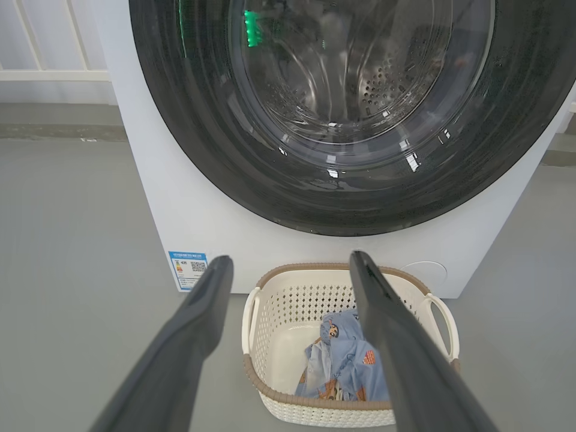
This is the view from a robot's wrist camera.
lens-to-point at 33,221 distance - 78.4 cm
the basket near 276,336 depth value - 54.0 cm
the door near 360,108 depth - 40.5 cm
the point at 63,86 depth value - 127.3 cm
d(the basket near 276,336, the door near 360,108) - 40.9 cm
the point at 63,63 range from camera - 112.5 cm
